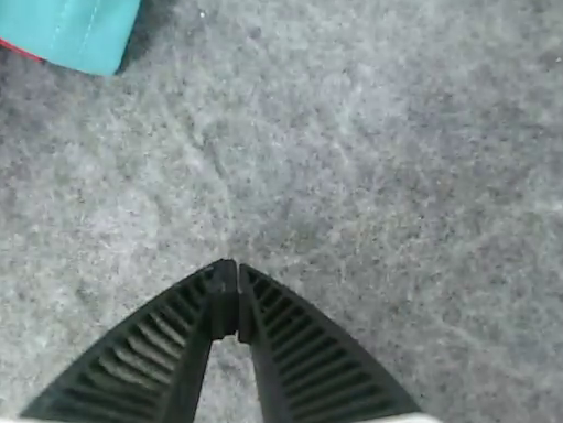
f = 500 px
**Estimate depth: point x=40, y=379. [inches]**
About 6.6 inches.

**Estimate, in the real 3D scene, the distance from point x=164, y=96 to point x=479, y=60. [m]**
About 0.102 meters.

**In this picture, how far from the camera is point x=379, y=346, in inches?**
About 6.1 inches.

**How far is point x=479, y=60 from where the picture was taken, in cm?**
About 15.6 centimeters.

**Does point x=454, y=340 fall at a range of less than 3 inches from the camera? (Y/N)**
N.

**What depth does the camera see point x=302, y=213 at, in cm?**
About 16.0 centimeters.

